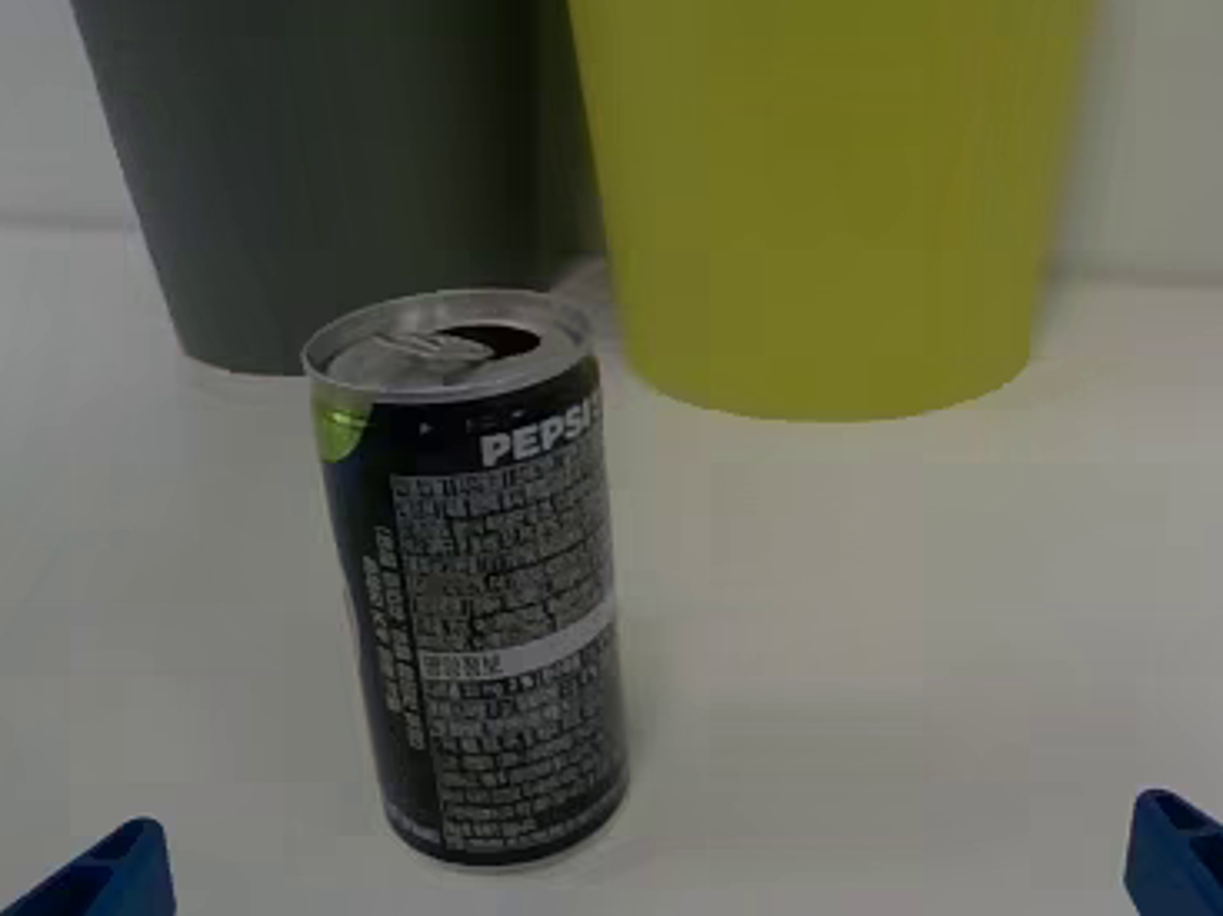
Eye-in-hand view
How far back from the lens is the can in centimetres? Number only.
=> 22.6
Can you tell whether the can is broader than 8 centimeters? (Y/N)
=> N
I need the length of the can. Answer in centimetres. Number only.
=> 11.2
